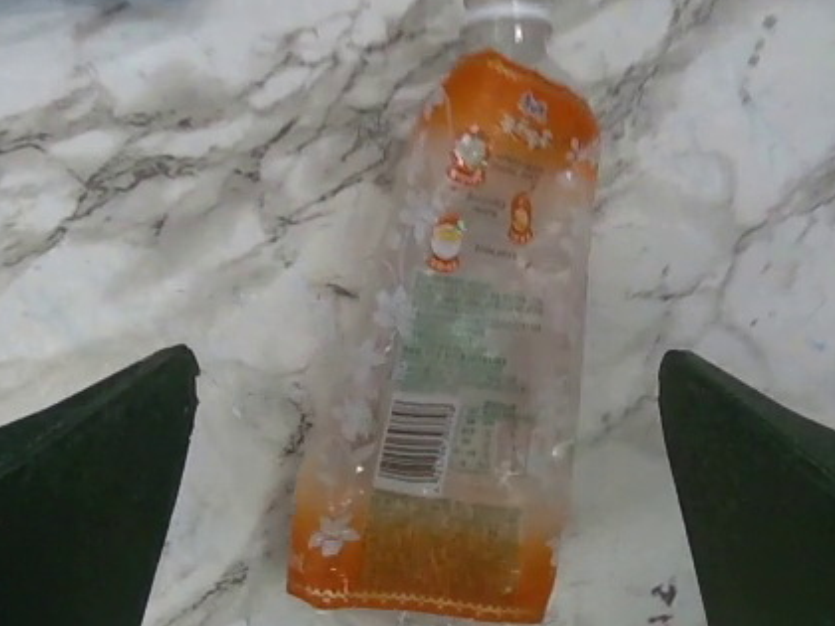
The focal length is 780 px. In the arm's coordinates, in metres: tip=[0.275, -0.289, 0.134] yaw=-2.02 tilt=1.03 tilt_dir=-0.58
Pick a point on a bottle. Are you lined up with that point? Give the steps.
Bottle: at (436, 469)
Where the gripper would land, going straight down: (377, 373)
Gap right in the picture: about 0.018 m
Gap up in the picture: about -0.029 m
Picture right, in the arm's axes = (cos(yaw), sin(yaw)) = (cos(-2.02), sin(-2.02)) = (-0.434, -0.901)
Picture up, in the arm's axes = (-sin(yaw), cos(yaw)) = (0.901, -0.434)
Move = gap right * picture right + gap up * picture up = 0.018 * (-0.434, -0.901) + (-0.029) * (0.901, -0.434) = (-0.034, -0.004) m
New position = tip + move = (0.275, -0.289) + (-0.034, -0.004) = (0.241, -0.293) m
Length of the move = sqrt((-0.034)^2 + (-0.004)^2) = 0.034 m
Lined up (within 0.02 m)? 0.034 >= 0.02, so no
